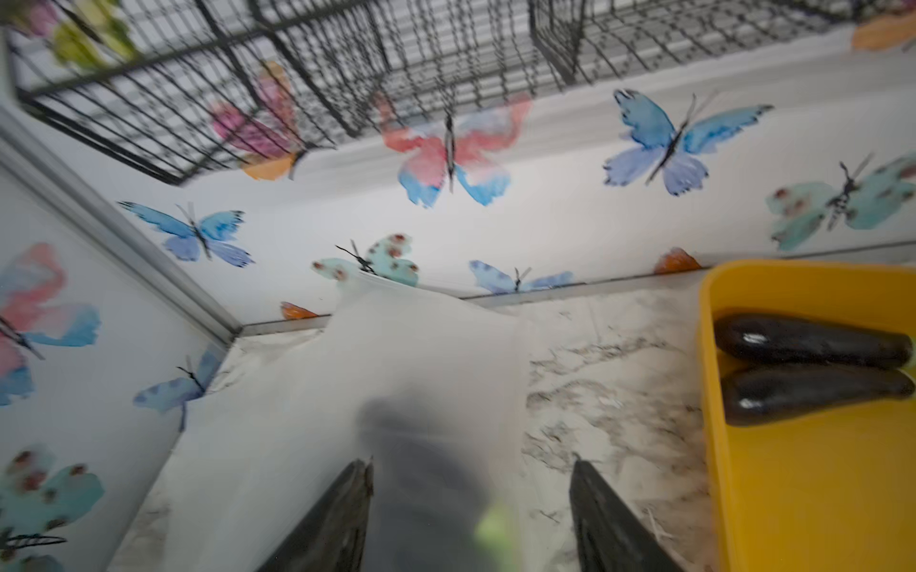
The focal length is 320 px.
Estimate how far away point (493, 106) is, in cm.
28.9
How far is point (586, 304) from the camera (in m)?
0.393
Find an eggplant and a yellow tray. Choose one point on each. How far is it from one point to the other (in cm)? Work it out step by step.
Eggplant: pixel (765, 338), depth ~ 28.3 cm
Yellow tray: pixel (812, 479), depth ~ 24.6 cm
Gap in the image plane ~ 9.7 cm
Depth gap = 28.3 - 24.6 = 3.7 cm
Distance = sqrt(gap in the image plane**2 + depth gap**2) = sqrt(9.7**2 + 3.7**2) = 10.4 cm
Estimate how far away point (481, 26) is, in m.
0.233
